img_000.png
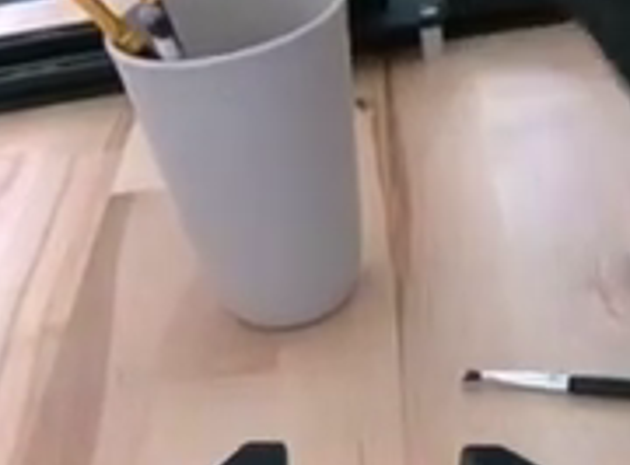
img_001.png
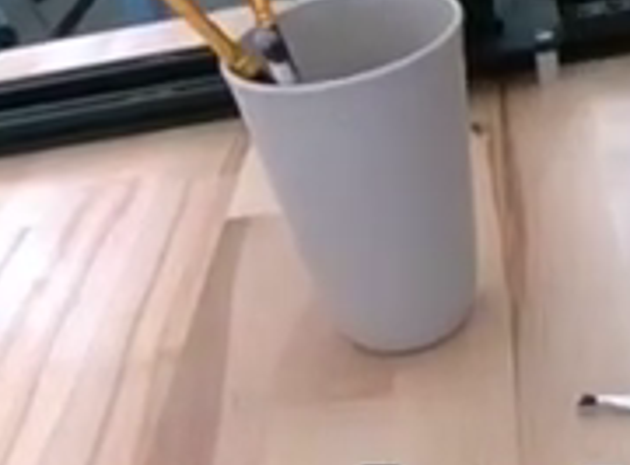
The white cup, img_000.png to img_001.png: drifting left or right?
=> right
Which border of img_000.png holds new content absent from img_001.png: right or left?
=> right
